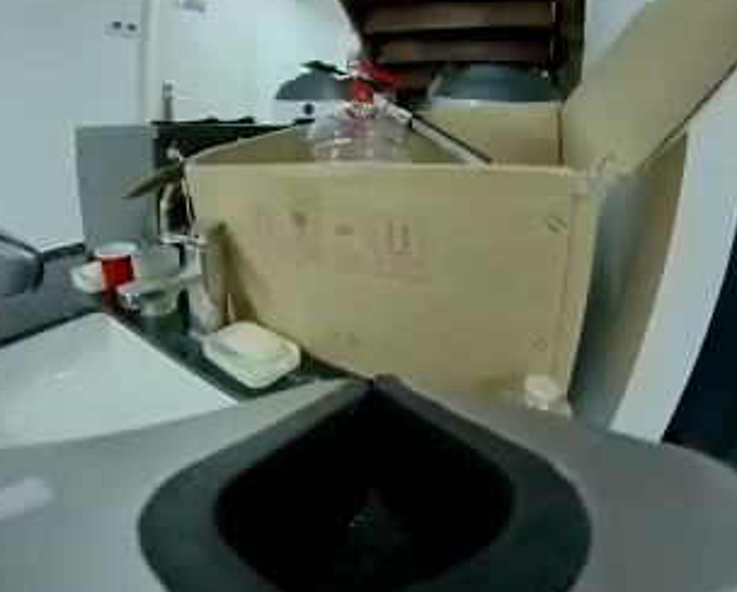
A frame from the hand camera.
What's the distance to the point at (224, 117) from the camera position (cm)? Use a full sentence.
Measured from the camera, the point at (224, 117) is 275.9 centimetres away.

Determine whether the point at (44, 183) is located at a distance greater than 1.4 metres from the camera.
Yes.

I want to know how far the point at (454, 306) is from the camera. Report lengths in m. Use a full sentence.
The point at (454, 306) appears at a camera distance of 0.357 metres.

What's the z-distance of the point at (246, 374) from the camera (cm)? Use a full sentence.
The point at (246, 374) lies at roughly 45.2 centimetres from the camera.

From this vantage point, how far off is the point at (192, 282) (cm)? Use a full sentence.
The distance from the camera to the point at (192, 282) is 47.1 centimetres.

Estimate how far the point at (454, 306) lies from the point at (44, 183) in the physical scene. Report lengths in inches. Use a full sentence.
In the real scene, the point at (44, 183) and the point at (454, 306) are separated by 101.3 inches, point to point.

